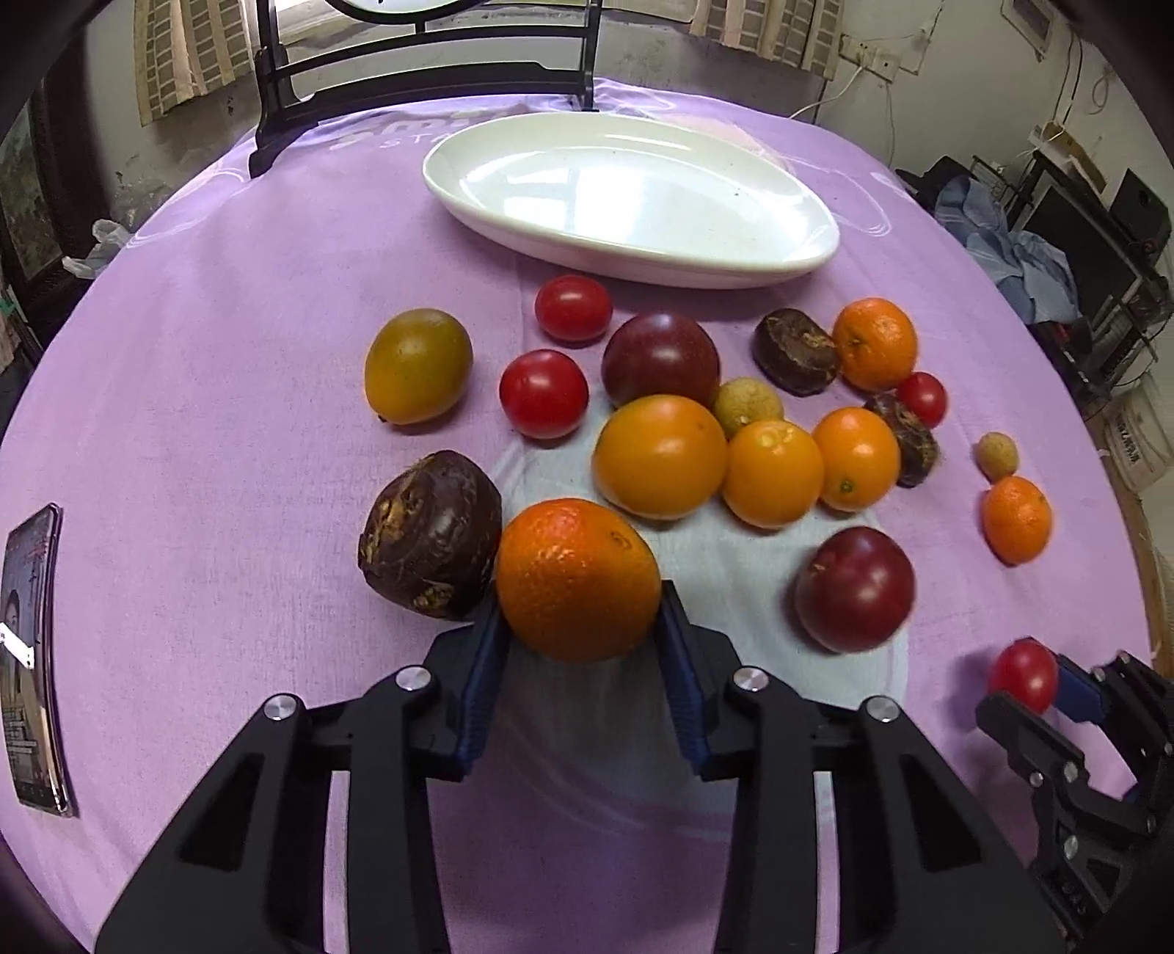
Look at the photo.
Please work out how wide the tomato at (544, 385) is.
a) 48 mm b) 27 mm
b) 27 mm
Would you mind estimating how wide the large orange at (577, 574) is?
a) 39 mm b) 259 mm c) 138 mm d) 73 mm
a) 39 mm
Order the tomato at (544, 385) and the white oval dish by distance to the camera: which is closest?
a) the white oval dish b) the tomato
b) the tomato
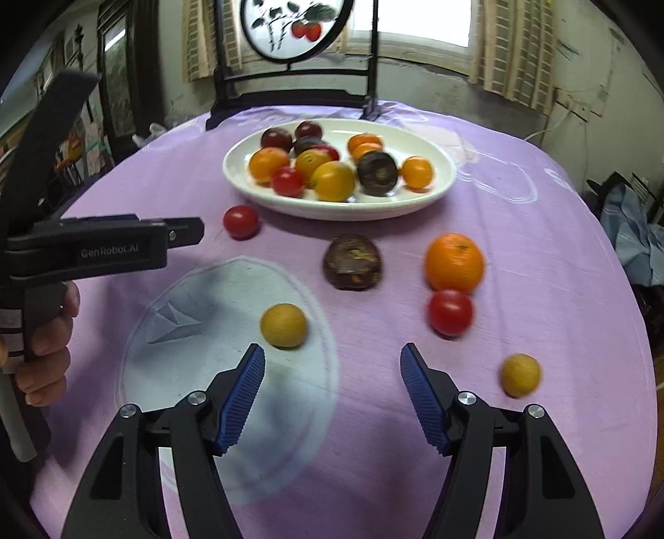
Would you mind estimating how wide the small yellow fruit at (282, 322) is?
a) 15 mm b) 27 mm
b) 27 mm
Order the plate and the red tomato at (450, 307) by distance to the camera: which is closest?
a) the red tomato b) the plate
a) the red tomato
